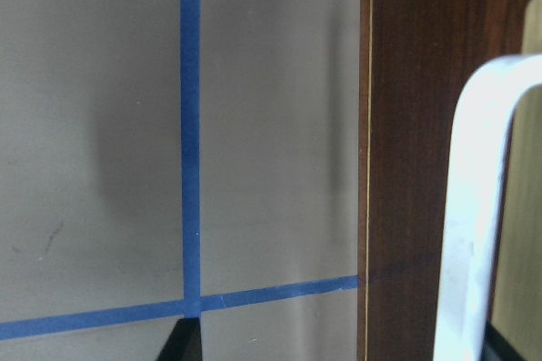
The distance separating the white handle at (468, 227) from the fingertips is 6.8cm.
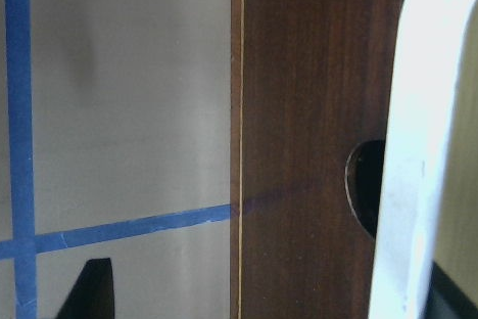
The distance separating the drawer at (327, 3) from the fingertips is 10.2cm.
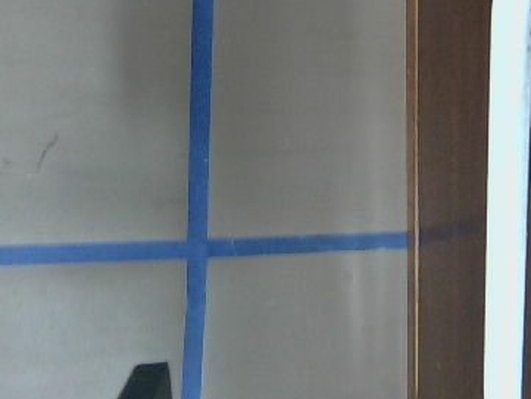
The distance separating the drawer at (450, 143) from the fingertips is 17.3cm.
